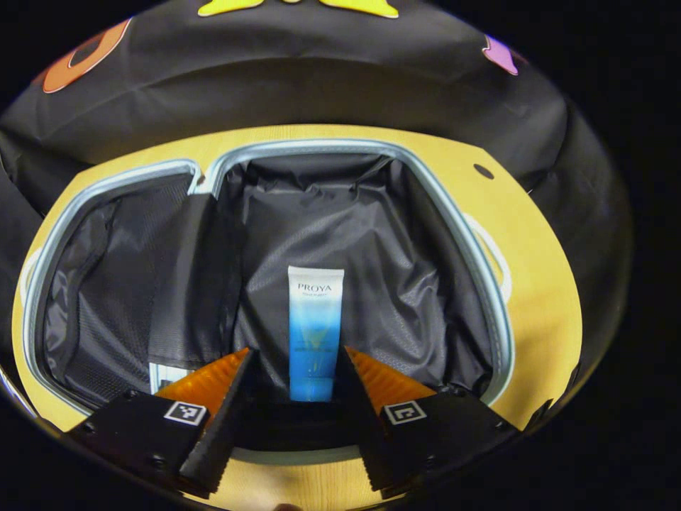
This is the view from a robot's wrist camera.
how far is the suitcase seen at <472, 241> from the surface at <269, 293> in real life
I need it in centimeters.

17.7

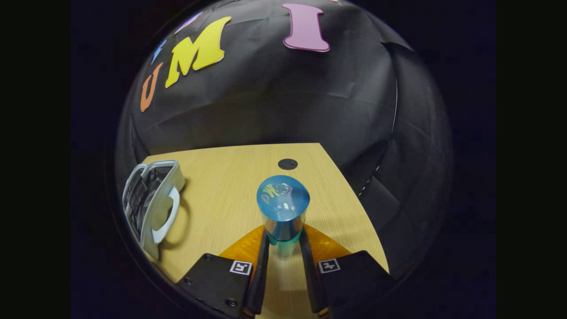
how far is the blue cap seen at <282, 213> from the surface at <316, 84> in real life
I need it in centimeters.

55.8

